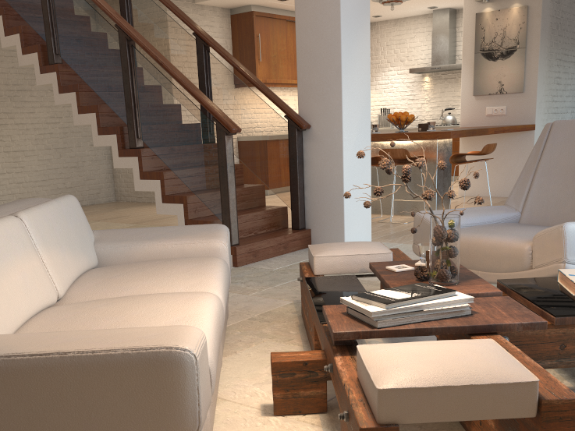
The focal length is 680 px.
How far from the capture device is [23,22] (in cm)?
684

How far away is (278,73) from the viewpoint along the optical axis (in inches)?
443

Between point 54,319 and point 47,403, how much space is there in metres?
0.76

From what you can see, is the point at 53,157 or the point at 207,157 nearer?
the point at 207,157

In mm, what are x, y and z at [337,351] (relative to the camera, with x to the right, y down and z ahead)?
(167, 453, 2231)

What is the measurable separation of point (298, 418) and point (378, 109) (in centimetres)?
1140

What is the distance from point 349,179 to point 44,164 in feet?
19.4

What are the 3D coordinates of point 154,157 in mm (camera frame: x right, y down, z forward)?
(-1138, -482, 5899)

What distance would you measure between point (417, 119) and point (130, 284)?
34.9ft

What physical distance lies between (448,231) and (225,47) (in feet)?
28.6

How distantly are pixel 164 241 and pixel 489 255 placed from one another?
1.70m

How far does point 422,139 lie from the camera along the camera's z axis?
23.5 feet

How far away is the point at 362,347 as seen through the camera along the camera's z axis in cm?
195

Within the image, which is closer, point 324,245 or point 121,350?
point 121,350

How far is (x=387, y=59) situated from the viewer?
13.1 metres

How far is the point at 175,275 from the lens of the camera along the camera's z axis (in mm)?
2973

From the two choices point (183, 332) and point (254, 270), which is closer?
point (183, 332)

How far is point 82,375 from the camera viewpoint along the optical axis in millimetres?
1639

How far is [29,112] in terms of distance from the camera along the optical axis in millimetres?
9925

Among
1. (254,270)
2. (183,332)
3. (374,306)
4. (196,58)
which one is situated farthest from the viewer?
(196,58)

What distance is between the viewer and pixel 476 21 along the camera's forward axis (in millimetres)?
9261

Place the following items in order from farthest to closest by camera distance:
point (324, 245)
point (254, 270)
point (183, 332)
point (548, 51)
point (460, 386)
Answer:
point (548, 51)
point (254, 270)
point (324, 245)
point (183, 332)
point (460, 386)

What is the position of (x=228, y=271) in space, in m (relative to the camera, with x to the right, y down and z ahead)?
(-0.29, 0.28, 3.37)
